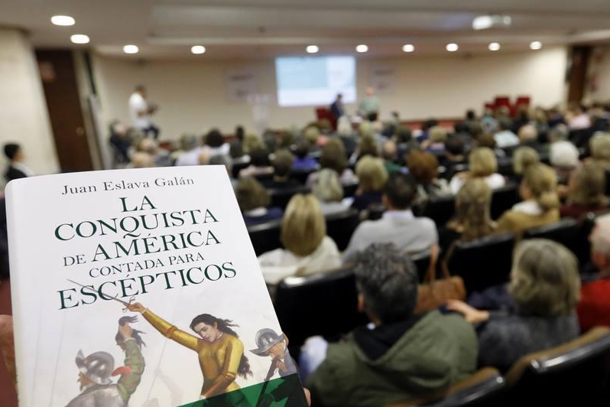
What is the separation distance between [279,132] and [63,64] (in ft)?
13.7

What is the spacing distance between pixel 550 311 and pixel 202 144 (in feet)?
18.1

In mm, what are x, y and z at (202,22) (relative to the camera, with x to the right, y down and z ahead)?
(-1645, -2954, 6775)

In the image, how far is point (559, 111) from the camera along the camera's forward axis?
9383mm

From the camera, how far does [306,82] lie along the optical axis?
12081 millimetres

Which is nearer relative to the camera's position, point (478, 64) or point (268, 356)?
point (268, 356)

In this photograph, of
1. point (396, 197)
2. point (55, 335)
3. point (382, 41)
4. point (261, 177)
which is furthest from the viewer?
point (382, 41)

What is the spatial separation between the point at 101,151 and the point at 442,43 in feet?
28.4

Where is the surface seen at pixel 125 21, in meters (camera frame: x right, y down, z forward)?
(-2.24, -2.28, 5.27)

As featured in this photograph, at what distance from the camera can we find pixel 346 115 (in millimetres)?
10532

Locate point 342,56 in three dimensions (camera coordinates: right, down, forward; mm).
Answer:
(1190, -4393, 12023)

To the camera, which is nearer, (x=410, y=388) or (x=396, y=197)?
(x=410, y=388)

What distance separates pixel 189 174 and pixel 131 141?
7.83 metres

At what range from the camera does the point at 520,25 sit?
8443 millimetres

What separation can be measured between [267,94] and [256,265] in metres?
11.9

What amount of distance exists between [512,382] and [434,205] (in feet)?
6.31

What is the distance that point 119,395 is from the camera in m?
0.44

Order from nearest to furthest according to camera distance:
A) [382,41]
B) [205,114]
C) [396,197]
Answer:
[396,197]
[382,41]
[205,114]

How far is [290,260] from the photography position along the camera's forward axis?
1991 mm

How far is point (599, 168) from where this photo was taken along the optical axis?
247 centimetres

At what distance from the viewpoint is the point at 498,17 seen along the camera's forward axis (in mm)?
7234

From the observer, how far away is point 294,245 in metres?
1.91

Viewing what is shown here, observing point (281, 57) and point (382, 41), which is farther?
point (281, 57)
